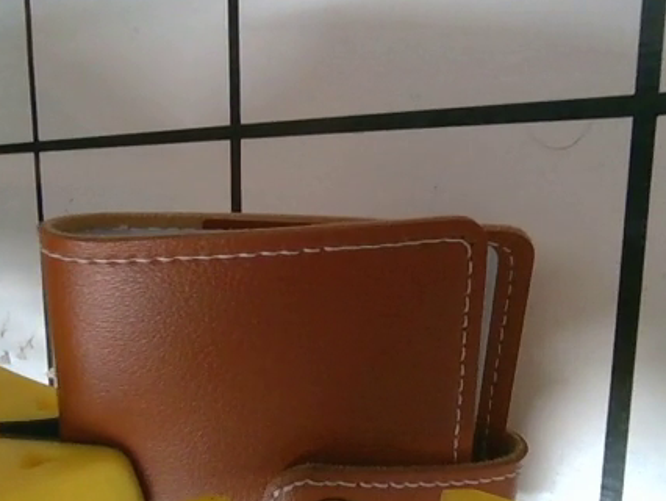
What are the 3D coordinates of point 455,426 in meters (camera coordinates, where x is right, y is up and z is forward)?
(0.020, -0.029, 0.099)

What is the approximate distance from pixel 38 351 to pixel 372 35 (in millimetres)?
179

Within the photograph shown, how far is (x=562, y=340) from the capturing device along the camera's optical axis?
0.122 metres

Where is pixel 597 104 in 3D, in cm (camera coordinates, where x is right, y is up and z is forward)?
(4.9, 2.7, 11.6)

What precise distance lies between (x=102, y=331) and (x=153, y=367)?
0.010 m

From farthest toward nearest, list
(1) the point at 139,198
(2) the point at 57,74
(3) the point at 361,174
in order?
(2) the point at 57,74 → (1) the point at 139,198 → (3) the point at 361,174

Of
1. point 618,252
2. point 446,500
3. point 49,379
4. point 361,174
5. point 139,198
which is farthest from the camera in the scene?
point 49,379

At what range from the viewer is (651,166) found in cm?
11.1

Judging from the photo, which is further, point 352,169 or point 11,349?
point 11,349

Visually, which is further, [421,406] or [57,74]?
[57,74]

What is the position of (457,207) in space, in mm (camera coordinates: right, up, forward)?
(26, 9, 133)

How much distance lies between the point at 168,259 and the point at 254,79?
0.271 feet

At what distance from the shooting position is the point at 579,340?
0.120 metres

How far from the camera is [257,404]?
0.323 ft

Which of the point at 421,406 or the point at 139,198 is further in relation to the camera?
the point at 139,198

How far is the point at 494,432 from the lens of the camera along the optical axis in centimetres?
11.5

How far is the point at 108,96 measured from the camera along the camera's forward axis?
0.198 meters

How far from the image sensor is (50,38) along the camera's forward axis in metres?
0.214

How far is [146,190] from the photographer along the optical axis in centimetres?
19.1

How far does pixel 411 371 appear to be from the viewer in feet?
0.314

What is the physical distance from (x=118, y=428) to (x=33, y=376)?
0.163m

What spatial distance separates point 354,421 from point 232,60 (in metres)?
0.108
